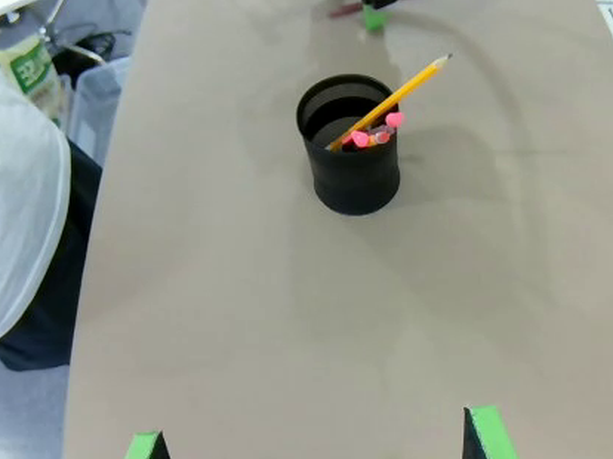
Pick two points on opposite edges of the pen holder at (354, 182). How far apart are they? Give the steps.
Actual span ≈ 12.5 cm
Opposite edges: (339, 75), (357, 213)
Span in pixels = √((357 - 339)² + (213 - 75)²) = 139 px
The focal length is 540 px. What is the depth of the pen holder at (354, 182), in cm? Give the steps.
Depth = focal length · actual span / span in pixels = 540 · 12.5 / 139 = 48.6 cm
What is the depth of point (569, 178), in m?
0.472
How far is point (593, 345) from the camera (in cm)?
41.4
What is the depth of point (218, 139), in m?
0.552
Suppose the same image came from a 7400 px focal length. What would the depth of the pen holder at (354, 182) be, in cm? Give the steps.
Depth = focal length · actual span / span in pixels = 7400 · 12.5 / 139 = 665.5 cm
